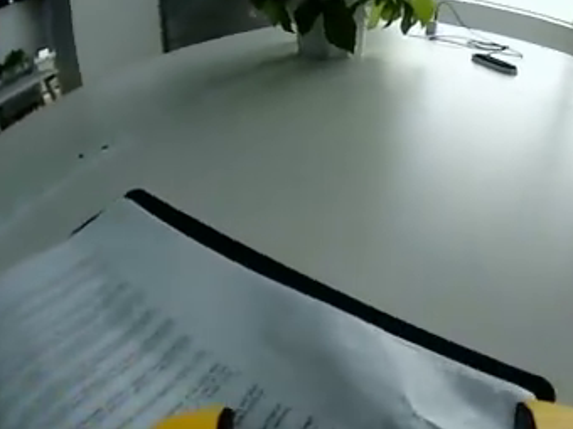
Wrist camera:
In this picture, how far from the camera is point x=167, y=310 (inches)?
6.7 inches.
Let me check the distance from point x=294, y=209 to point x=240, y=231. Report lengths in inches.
1.6 inches.
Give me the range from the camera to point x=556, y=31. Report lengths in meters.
1.354 meters.
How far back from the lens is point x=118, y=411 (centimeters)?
12.3 centimeters.
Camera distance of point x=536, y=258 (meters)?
0.174 meters.
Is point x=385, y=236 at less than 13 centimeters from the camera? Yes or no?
No.
